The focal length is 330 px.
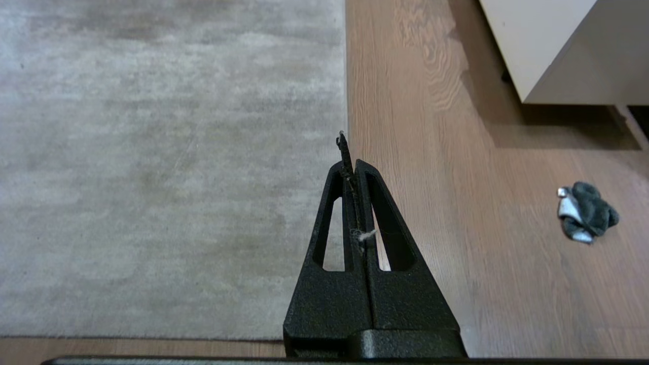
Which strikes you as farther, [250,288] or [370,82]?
[370,82]

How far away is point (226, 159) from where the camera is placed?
907 millimetres

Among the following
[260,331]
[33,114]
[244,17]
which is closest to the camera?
[260,331]

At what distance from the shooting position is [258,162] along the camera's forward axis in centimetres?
90.2

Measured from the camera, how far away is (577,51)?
0.745m

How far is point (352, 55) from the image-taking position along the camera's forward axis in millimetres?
1138

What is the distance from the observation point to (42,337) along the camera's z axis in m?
0.694

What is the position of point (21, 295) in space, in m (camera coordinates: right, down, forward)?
(-0.674, 0.237, 0.724)

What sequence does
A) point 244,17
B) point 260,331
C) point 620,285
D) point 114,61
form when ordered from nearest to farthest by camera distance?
point 260,331, point 620,285, point 114,61, point 244,17

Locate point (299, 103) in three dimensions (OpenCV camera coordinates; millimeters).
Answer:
(-76, -265, 1014)

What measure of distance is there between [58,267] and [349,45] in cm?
107.0

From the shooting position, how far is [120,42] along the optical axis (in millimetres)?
1148

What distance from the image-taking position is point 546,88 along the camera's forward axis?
0.838 meters

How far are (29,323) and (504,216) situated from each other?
3.688 feet

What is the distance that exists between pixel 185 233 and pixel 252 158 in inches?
10.35

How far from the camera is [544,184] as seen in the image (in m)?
0.881

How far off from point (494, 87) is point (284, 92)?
68.6cm

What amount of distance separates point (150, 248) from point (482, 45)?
4.135ft

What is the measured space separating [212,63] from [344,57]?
1.470 ft

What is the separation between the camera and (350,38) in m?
1.182

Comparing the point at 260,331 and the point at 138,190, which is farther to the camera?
the point at 138,190

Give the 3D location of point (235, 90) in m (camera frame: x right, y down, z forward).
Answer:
(-0.284, -0.310, 1.037)

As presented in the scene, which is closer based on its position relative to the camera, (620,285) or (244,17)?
(620,285)
